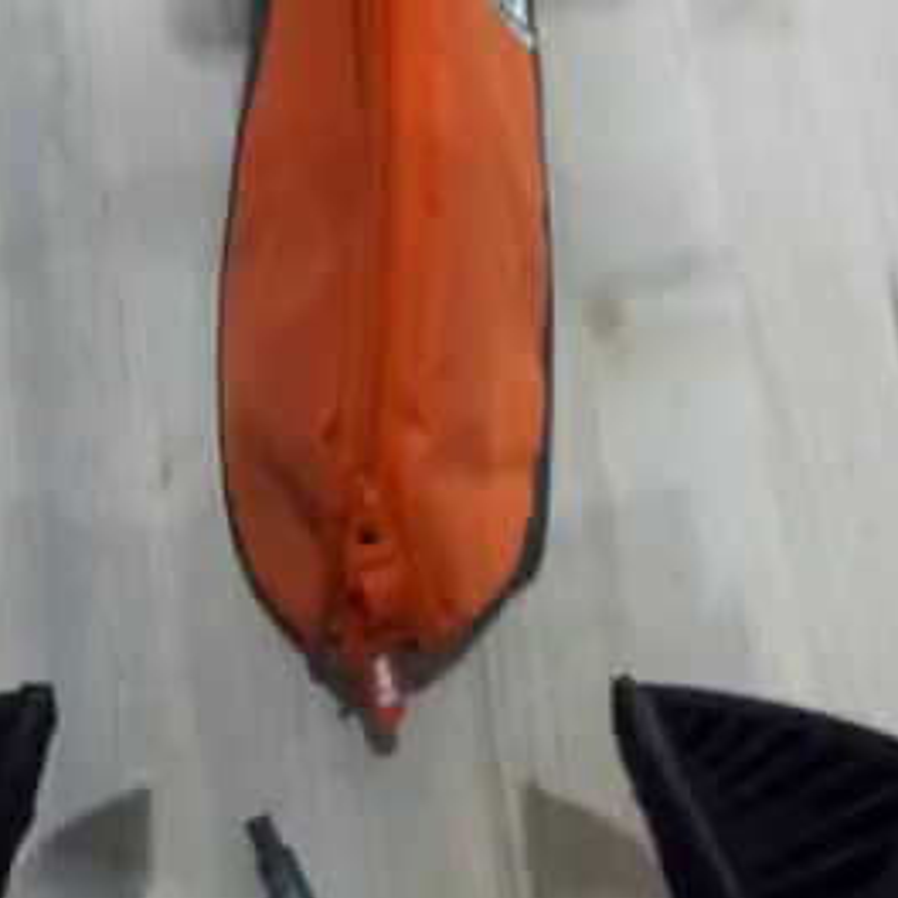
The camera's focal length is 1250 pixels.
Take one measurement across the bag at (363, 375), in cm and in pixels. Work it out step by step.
Physical size ≈ 8.1 cm
Endpoints: (219, 375), (549, 375)
Size in the image = 549 − 219 = 330 px
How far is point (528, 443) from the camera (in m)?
0.30
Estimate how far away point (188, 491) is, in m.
0.34
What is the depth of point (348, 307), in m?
0.27
